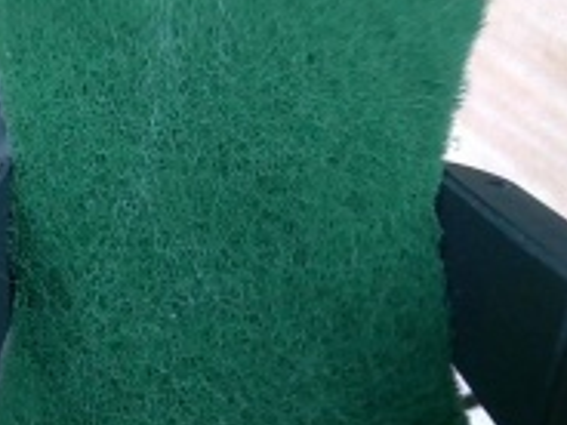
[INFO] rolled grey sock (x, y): Not in this picture
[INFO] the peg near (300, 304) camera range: No peg in this image
